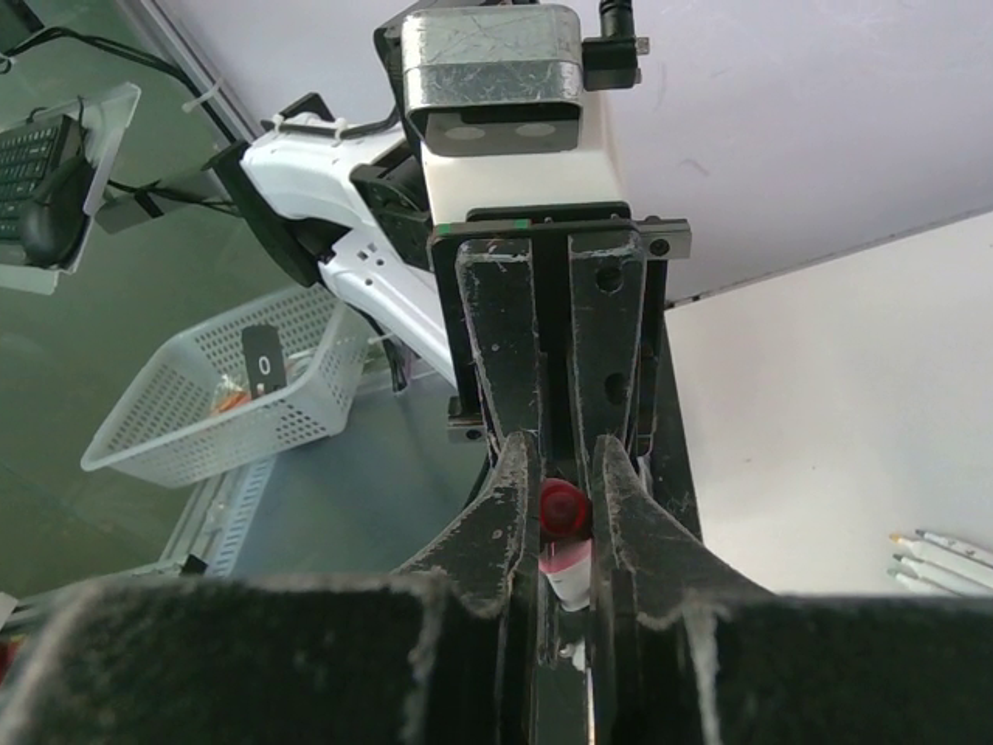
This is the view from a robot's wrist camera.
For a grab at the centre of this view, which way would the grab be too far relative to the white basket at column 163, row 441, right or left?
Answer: Right.
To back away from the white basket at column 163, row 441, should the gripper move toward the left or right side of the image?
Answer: Right.
